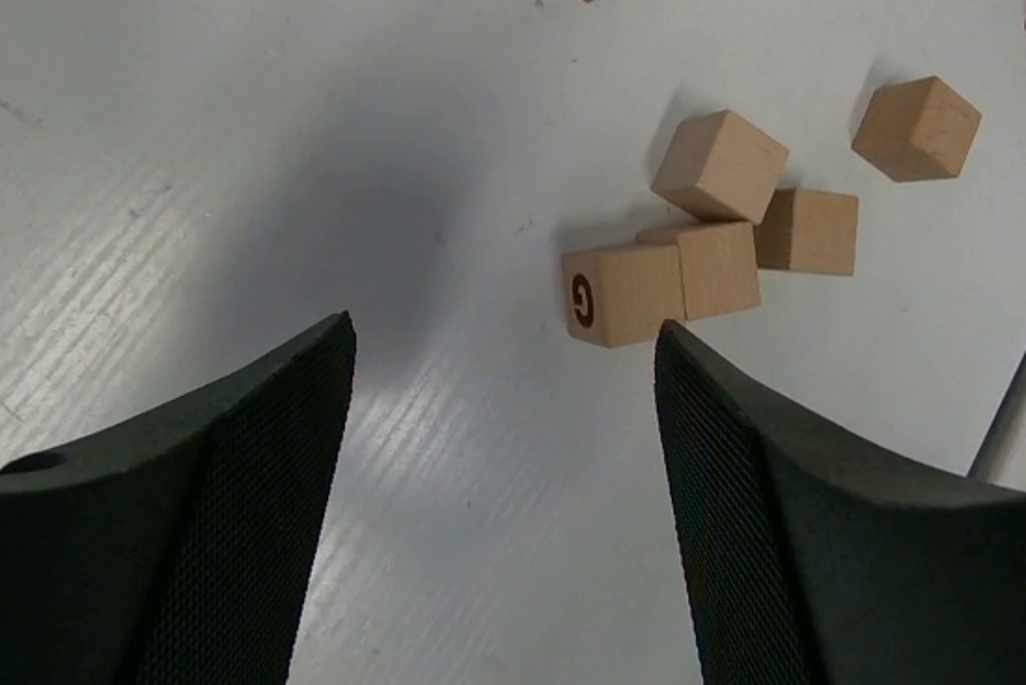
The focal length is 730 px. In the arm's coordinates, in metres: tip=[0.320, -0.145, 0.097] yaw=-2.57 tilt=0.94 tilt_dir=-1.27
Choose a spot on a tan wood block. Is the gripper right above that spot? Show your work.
Tan wood block: at (620, 288)
Going straight down, the gripper lands at: (415, 303)
Offset right in the picture ≈ 0.060 m
Offset up in the picture ≈ 0.006 m
Picture right, in the arm's axes = (cos(yaw), sin(yaw)) = (cos(-2.57), sin(-2.57)) = (-0.841, -0.541)
Picture up, in the arm's axes = (-sin(yaw), cos(yaw)) = (0.541, -0.841)
Move = offset right × picture right + offset up × picture up = 0.060 × (-0.841, -0.541) + 0.006 × (0.541, -0.841) = (-0.047, -0.038) m
Goal = tip + move = (0.320, -0.145) + (-0.047, -0.038) = (0.273, -0.183) m
Length of the move = √((-0.047)² + (-0.038)²) = 0.060 m
Lined up (within 0.02 m)? 0.060 ≥ 0.02, so no
